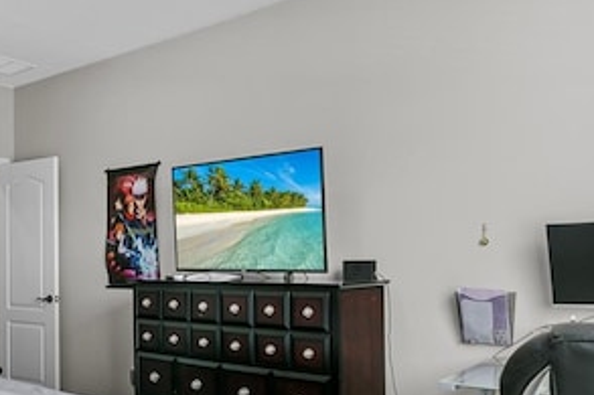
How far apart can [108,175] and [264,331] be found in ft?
7.52

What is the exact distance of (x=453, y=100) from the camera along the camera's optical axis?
3.38 meters

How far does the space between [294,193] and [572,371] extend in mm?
2198

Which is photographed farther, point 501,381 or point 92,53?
point 92,53

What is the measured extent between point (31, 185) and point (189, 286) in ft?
7.83

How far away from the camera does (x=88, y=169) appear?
5.12 m

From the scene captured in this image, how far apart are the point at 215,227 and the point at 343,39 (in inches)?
53.7

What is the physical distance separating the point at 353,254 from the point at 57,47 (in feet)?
9.07

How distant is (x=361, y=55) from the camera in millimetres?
3707

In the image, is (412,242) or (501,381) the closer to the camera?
(501,381)

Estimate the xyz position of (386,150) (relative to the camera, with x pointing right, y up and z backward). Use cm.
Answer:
(49, 25, -358)

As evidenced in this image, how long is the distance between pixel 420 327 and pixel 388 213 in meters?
0.64

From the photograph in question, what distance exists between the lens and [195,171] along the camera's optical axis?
4.18 m

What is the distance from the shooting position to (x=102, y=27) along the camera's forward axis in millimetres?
4402

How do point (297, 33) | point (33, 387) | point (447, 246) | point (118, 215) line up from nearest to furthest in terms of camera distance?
point (33, 387), point (447, 246), point (297, 33), point (118, 215)

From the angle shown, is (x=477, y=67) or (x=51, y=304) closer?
(x=477, y=67)

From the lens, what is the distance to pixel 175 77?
15.1ft

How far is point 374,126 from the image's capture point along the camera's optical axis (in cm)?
363

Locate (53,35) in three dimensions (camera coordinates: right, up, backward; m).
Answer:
(-1.70, 1.12, -4.52)

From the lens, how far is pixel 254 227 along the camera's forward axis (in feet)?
12.6

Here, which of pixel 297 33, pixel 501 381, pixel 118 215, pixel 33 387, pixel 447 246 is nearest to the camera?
pixel 501 381

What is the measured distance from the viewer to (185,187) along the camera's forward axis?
4.24 meters

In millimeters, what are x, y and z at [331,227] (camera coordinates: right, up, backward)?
(196, -186, -3728)
